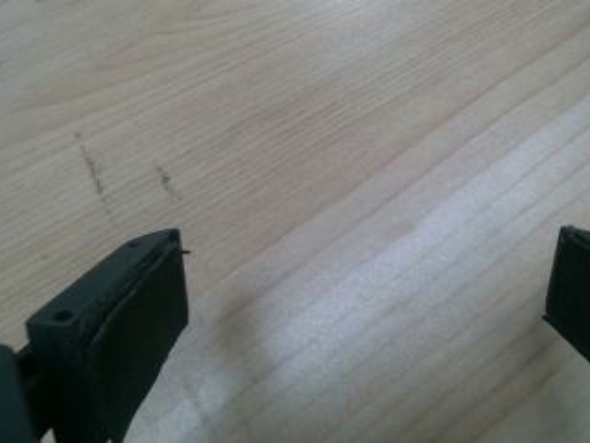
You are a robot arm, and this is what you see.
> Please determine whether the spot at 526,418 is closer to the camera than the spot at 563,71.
yes
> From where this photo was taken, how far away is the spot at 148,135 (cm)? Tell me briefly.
Approximately 14.7 centimetres.
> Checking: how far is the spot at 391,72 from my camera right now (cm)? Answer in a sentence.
That's 14.1 centimetres.
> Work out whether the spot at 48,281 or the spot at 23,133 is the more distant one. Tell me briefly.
Probably the spot at 23,133.
